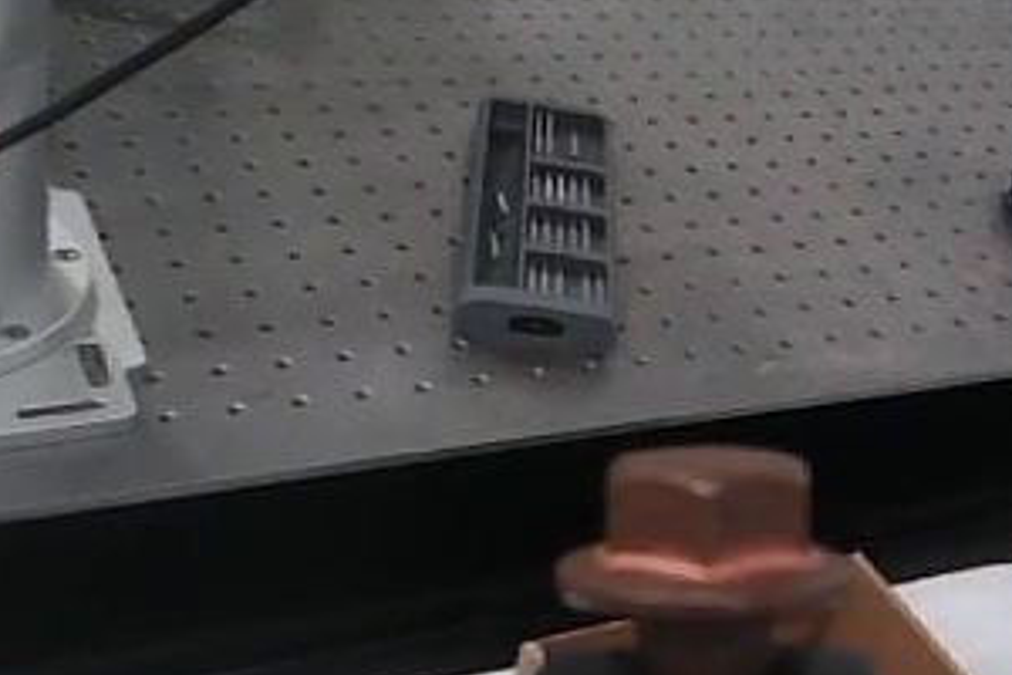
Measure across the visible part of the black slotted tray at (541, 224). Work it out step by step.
True span ≈ 6.4 cm
Edges: (464, 223), (611, 241)
Span in pixels = √((611 − 464)² + (241 − 223)²) = 148 px
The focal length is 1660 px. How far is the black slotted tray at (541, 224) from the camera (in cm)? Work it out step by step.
Depth = focal length × true span ÷ span in pixels = 1660 × 6.4 ÷ 148 = 71.8 cm
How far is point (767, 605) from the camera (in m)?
0.106
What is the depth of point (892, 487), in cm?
76.2
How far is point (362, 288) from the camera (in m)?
0.695
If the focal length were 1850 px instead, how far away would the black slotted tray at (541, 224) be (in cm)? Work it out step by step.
Depth = focal length × true span ÷ span in pixels = 1850 × 6.4 ÷ 148 = 80.0 cm
